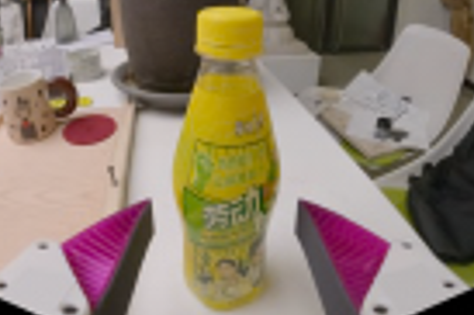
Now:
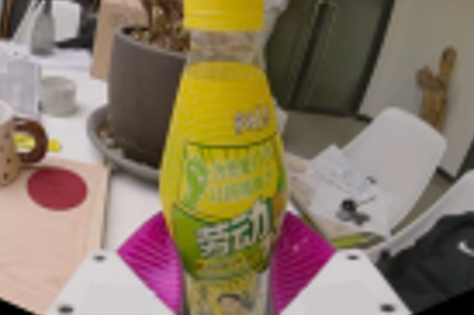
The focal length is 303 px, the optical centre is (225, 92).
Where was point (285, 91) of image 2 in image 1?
[315, 35]
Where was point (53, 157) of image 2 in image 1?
[85, 109]
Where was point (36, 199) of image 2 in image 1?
[70, 140]
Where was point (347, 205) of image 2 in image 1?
[382, 123]
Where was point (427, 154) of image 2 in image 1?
[454, 64]
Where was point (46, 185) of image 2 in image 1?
[79, 129]
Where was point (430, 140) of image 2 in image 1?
[456, 50]
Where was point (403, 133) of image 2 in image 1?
[426, 46]
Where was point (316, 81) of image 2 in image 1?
[344, 20]
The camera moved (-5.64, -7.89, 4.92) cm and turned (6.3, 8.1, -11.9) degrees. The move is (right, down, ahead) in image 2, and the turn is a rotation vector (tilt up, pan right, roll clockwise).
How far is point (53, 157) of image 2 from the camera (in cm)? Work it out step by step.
Match in image 1: (85, 109)
Lens distortion: too large to triangulate
Depth ≈ 41.5 cm
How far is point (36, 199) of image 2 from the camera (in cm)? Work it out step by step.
Match in image 1: (70, 140)
Lens distortion: too large to triangulate
Depth ≈ 32.0 cm
